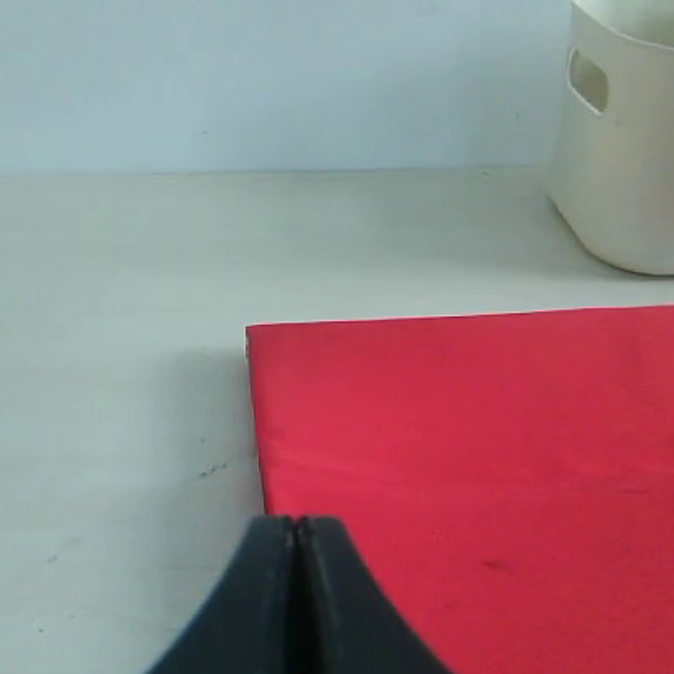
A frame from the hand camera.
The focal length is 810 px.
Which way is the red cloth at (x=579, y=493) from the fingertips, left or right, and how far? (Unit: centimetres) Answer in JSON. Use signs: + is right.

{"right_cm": 11.9}

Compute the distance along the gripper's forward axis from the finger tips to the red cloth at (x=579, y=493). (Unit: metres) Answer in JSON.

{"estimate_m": 0.201}

